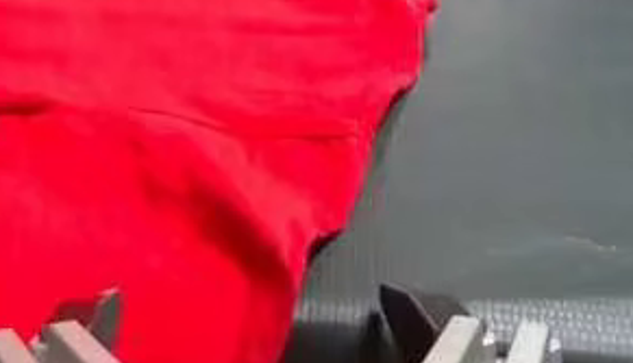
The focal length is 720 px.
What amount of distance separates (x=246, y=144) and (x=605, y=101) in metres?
0.162

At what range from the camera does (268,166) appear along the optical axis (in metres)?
0.278

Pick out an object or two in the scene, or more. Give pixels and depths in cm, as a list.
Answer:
- hanging sleeve (105, 235): 24.8 cm

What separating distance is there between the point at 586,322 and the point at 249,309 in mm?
109

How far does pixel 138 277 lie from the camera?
0.846 feet

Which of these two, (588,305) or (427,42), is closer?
(588,305)

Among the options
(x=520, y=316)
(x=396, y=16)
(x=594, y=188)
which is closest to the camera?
(x=520, y=316)

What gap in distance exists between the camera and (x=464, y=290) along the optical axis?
254mm

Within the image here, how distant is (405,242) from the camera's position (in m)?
0.268

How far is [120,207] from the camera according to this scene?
0.257m

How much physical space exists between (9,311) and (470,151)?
0.191 metres

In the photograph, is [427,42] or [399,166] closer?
[399,166]

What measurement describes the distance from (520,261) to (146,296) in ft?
0.435

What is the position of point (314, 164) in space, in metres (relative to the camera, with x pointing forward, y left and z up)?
(0.281, 0.002, 0.007)

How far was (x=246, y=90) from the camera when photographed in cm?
31.1

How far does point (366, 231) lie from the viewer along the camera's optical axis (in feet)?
0.888

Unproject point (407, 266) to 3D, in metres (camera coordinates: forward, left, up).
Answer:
(0.260, -0.031, -0.029)

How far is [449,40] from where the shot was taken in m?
0.361
